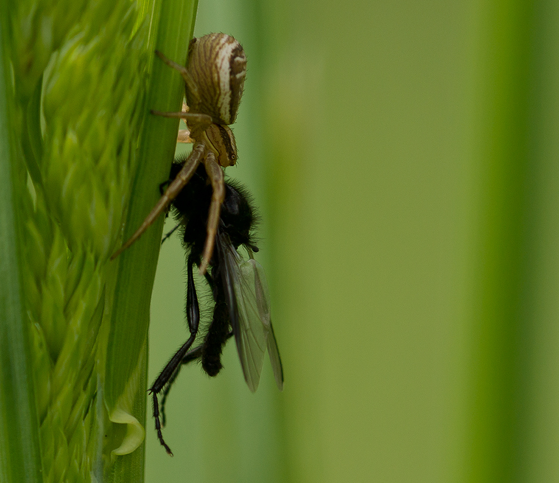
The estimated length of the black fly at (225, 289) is 1.4 cm.
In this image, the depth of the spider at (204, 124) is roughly 3.6 cm.
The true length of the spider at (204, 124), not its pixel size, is 1.0 cm.
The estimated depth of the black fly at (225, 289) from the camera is 3.6 cm.
